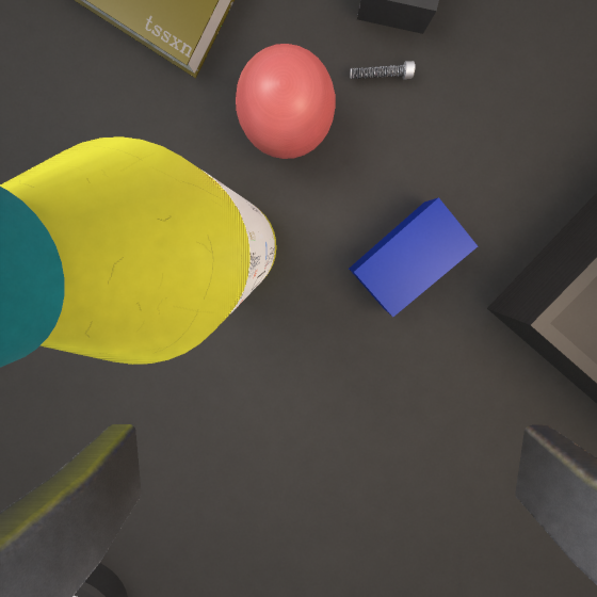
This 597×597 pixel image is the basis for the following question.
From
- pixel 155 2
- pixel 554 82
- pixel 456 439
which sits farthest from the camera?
pixel 456 439

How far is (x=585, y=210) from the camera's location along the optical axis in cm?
22.2

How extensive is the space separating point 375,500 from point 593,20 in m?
0.362

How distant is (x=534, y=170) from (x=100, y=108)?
11.47 inches

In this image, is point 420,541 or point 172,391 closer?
point 172,391

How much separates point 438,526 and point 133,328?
0.307 meters

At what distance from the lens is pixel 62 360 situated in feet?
0.825

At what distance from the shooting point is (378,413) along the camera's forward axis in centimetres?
25.6

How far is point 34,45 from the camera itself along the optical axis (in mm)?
214

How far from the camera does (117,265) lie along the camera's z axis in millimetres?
65

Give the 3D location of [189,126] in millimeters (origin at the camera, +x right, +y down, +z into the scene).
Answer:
(-72, -114, 221)

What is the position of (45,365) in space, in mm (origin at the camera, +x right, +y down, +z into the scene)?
(-192, 50, 252)

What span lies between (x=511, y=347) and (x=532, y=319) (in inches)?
2.27

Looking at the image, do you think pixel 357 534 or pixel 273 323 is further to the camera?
pixel 357 534

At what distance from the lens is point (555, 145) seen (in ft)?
0.722

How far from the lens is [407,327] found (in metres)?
0.243

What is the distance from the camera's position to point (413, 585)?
0.284 metres
